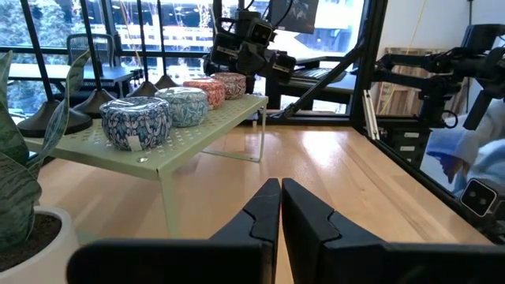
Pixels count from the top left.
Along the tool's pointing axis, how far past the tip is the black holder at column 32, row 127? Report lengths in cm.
15.3 centimetres
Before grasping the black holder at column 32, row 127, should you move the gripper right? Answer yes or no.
No
